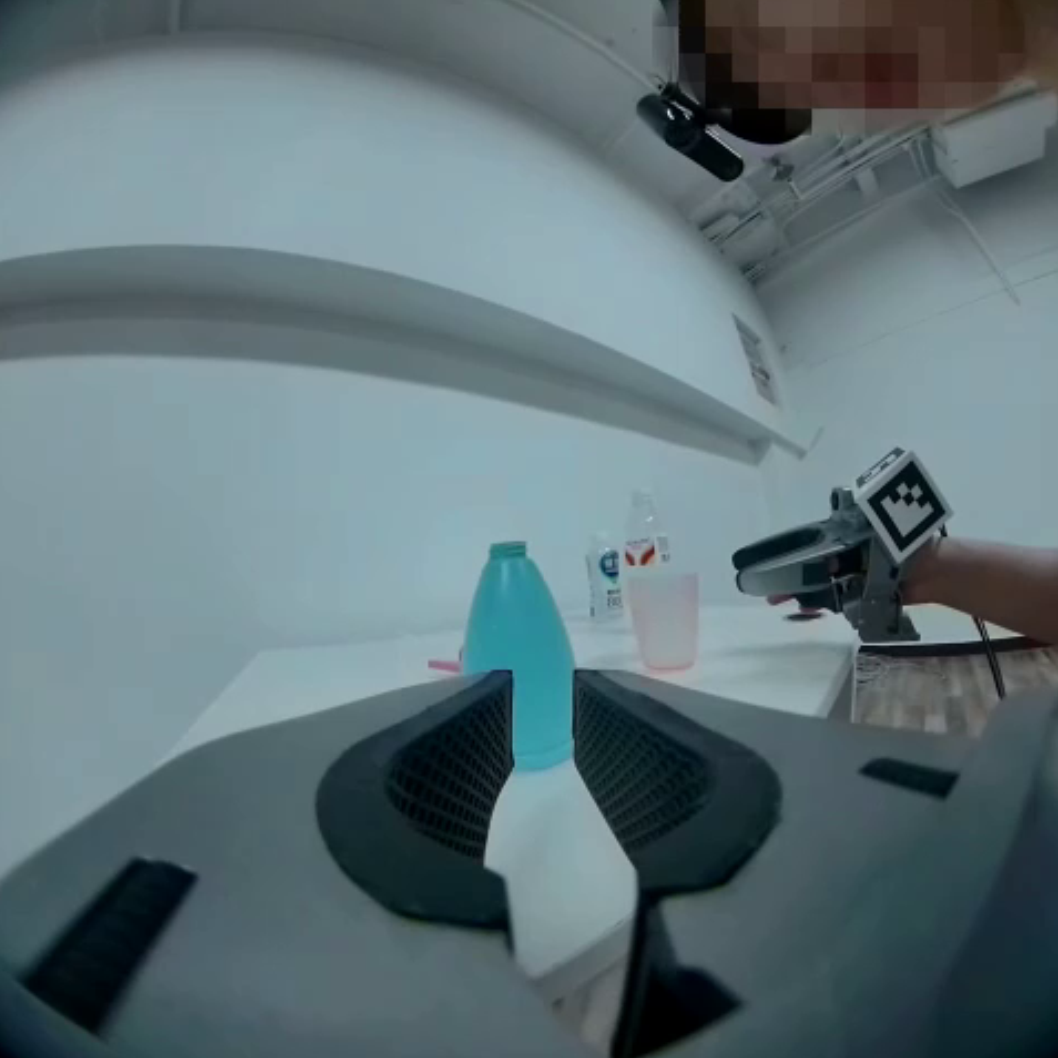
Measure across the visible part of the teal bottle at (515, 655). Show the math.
True span ≈ 6.7 cm
Endpoints: (464, 655), (571, 655)
Span in pixels = 571 - 464 = 107 px
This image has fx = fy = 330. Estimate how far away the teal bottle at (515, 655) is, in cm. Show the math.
Depth = focal length × true span / span in pixels = 330 × 6.7 / 107 = 20.7 cm
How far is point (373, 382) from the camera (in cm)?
66.9
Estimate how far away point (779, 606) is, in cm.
53.8
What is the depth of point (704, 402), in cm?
127.8
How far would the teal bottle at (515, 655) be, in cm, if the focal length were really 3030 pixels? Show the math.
Depth = focal length × true span / span in pixels = 3030 × 6.7 / 107 = 189.7 cm
